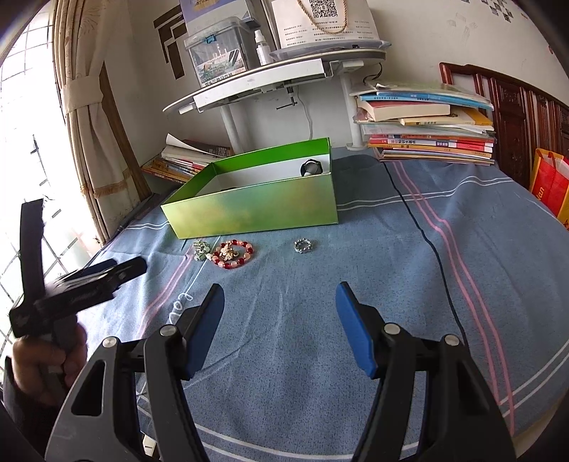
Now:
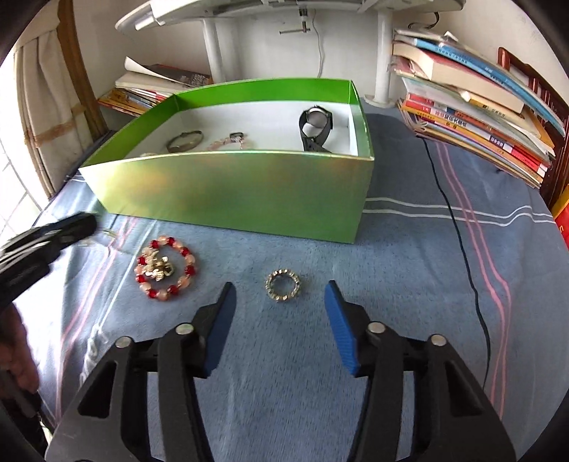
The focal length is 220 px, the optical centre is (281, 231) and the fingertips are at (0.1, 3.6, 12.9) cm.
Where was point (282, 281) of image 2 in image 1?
[302, 243]
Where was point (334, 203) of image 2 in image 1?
[320, 201]
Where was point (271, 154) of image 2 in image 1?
[282, 181]
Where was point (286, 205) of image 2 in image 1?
[297, 207]
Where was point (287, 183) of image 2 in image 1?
[295, 195]
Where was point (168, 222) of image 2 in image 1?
[229, 235]
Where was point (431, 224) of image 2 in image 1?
[387, 206]
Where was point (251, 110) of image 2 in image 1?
[266, 169]
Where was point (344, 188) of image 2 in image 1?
[322, 191]
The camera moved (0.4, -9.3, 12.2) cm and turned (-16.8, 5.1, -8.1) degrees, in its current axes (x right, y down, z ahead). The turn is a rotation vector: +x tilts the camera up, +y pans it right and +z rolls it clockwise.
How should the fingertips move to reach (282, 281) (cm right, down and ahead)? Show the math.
Match in image 1: (302, 243)
Lens distortion: small
With the camera's turn undone = (302, 243) rotated by (16.8, -5.1, 8.1) degrees = (285, 179)
Parallax in y = 179 - 281 = -102 px
Pixels from centre = 179 - 231 = -52 px
Depth = (focal length * move down - pixels from centre * move ahead) / parallax = (220 * (-9.3) - (-52) * 12.2) / (-102) = (-2046 - (-634.4)) / (-102) = -1411.6 / (-102) = 13.8 cm
Right of the camera = (x - centre x) * depth / focal length = (282 - 281) * 13.8 / 220 = 0.1 cm
Down from the camera = (y - centre y) * depth / focal length = (281 - 231) * 13.8 / 220 = 3.1 cm
From the fingertips = (right, down, depth) - fingertips = (0.1, 3.1, 13.8) - (0.1, 3.6, 12.9) = (0.0, -0.5, 0.9) cm
Is that point where the fingertips would close? maybe
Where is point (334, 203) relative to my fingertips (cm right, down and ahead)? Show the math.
Match in image 1: (320, 201)
Lens distortion: small
With the camera's turn undone = (320, 201) rotated by (16.8, -5.1, 8.1) degrees = (311, 137)
Parallax in y = 137 - 203 = -66 px
Pixels from centre = 137 - 231 = -94 px
Depth = (focal length * move down - pixels from centre * move ahead) / parallax = (220 * (-9.3) - (-94) * 12.2) / (-66) = (-2046 - (-1146.8)) / (-66) = -899.2 / (-66) = 13.6 cm
Right of the camera = (x - centre x) * depth / focal length = (334 - 281) * 13.6 / 220 = 3.3 cm
Down from the camera = (y - centre y) * depth / focal length = (203 - 231) * 13.6 / 220 = -1.7 cm
From the fingertips = (right, down, depth) - fingertips = (3.3, -1.7, 13.6) - (0.1, 3.6, 12.9) = (3.2, -5.3, 0.7) cm
Is that point where the fingertips would close? no
